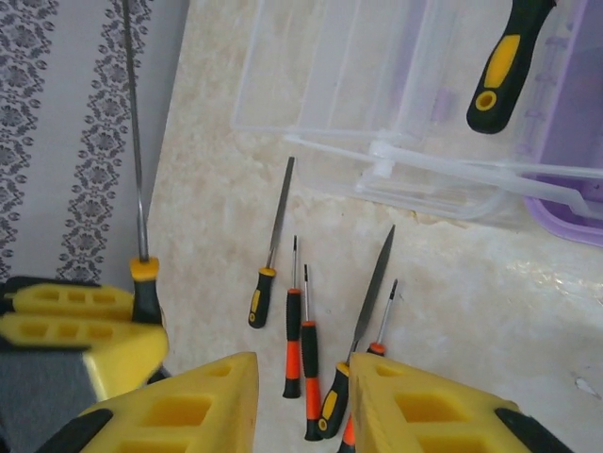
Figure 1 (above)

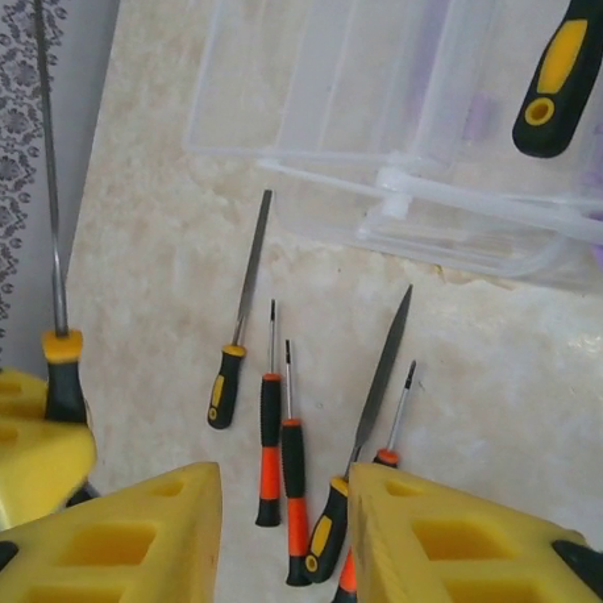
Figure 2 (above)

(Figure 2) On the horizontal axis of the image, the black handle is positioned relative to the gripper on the right.
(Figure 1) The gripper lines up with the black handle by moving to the right.
